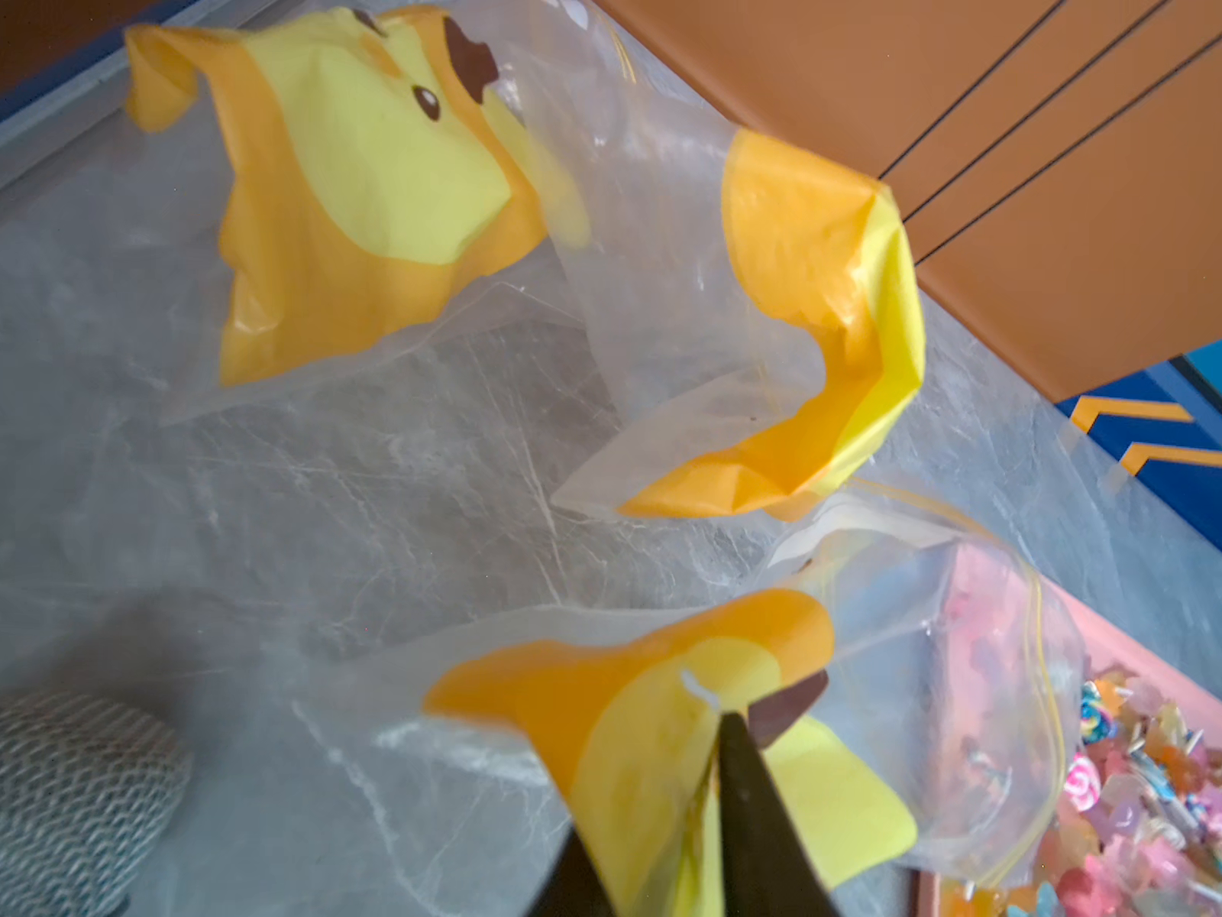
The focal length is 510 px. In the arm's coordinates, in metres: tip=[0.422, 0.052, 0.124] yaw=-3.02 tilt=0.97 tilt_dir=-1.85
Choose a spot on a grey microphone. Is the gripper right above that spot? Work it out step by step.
Grey microphone: pixel (75, 766)
Where the gripper would land: (536, 712)
Error right in the image ≈ -0.101 m
Error up in the image ≈ -0.005 m
Image right, in the arm's axes = (cos(yaw), sin(yaw)) = (cos(-3.02), sin(-3.02)) = (-0.993, -0.121)
Image up, in the arm's axes = (-sin(yaw), cos(yaw)) = (0.121, -0.993)
Move = error right * image right + error up * image up = -0.101 * (-0.993, -0.121) + (-0.005) * (0.121, -0.993) = (0.100, 0.017) m
New position = tip + move = (0.422, 0.052) + (0.100, 0.017) = (0.522, 0.069) m
Distance to move = sqrt(0.100^2 + 0.017^2) = 0.101 m
Lined up (within 0.02 m)? 0.101 >= 0.02, so no
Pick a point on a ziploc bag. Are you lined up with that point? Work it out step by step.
Ziploc bag: pixel (412, 125)
Where the gripper would land: (536, 712)
Error right in the image ≈ -0.066 m
Error up in the image ≈ 0.120 m
Image right, in the arm's axes = (cos(yaw), sin(yaw)) = (cos(-3.02), sin(-3.02)) = (-0.993, -0.121)
Image up, in the arm's axes = (-sin(yaw), cos(yaw)) = (0.121, -0.993)
Move = error right * image right + error up * image up = -0.066 * (-0.993, -0.121) + 0.120 * (0.121, -0.993) = (0.080, -0.111) m
New position = tip + move = (0.422, 0.052) + (0.080, -0.111) = (0.502, -0.059) m
Distance to move = sqrt(0.080^2 + (-0.111)^2) = 0.137 m
Lined up (within 0.02 m)? 0.137 >= 0.02, so no
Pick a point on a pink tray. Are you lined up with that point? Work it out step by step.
Pink tray: pixel (1114, 647)
Where the gripper would land: (536, 712)
Error right in the image ≈ 0.408 m
Error up in the image ≈ 0.027 m
Image right, in the arm's axes = (cos(yaw), sin(yaw)) = (cos(-3.02), sin(-3.02)) = (-0.993, -0.121)
Image up, in the arm's axes = (-sin(yaw), cos(yaw)) = (0.121, -0.993)
Move = error right * image right + error up * image up = 0.408 * (-0.993, -0.121) + 0.027 * (0.121, -0.993) = (-0.402, -0.076) m
New position = tip + move = (0.422, 0.052) + (-0.402, -0.076) = (0.020, -0.024) m
Distance to move = sqrt((-0.402)^2 + (-0.076)^2) = 0.409 m
Lined up (within 0.02 m)? 0.409 >= 0.02, so no
